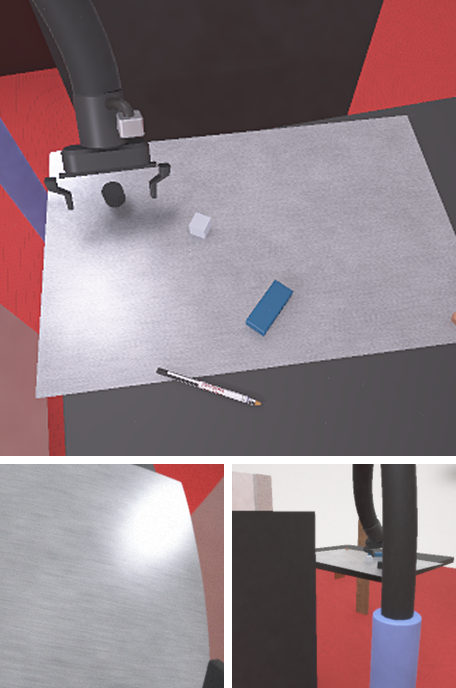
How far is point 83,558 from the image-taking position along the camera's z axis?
0.679 ft

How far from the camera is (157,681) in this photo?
0.599 ft

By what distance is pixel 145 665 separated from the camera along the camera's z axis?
0.606ft

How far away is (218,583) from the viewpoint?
0.594m

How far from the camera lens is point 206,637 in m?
0.219

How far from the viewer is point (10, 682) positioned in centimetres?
14.4

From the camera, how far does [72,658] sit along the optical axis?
166 millimetres

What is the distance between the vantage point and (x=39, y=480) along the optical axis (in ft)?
0.759
